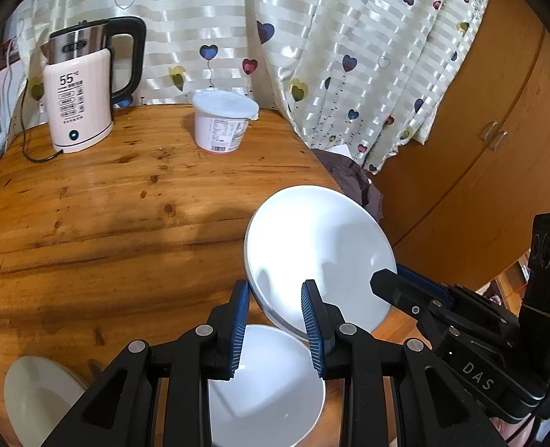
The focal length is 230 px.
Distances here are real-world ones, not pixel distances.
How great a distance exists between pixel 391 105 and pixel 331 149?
32.7cm

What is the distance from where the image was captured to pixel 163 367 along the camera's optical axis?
61 mm

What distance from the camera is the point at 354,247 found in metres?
0.171

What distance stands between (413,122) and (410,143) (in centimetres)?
12.1

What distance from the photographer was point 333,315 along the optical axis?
0.088 metres

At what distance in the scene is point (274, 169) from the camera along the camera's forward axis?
1.349ft

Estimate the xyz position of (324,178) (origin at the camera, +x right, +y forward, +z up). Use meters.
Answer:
(0.100, 0.447, 0.092)

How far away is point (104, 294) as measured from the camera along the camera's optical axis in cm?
18.4

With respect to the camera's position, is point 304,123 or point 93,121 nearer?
point 93,121

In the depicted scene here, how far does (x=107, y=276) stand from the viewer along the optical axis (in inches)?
7.72

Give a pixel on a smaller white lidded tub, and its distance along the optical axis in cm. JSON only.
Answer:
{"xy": [223, 124], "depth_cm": 33.4}

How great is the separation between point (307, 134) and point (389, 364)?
765 millimetres

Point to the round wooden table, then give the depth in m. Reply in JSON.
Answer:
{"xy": [101, 217], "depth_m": 0.234}

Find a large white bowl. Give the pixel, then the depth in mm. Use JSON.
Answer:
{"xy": [318, 254], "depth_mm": 171}

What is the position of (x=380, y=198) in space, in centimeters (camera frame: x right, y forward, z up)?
(38.9, 77.1, 9.3)

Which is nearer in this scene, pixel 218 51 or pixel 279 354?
pixel 279 354

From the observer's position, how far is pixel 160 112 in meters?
0.427

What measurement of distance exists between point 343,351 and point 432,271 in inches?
39.73

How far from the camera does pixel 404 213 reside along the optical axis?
903mm

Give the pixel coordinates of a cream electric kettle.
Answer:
[78,93]

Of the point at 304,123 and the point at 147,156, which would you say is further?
the point at 304,123
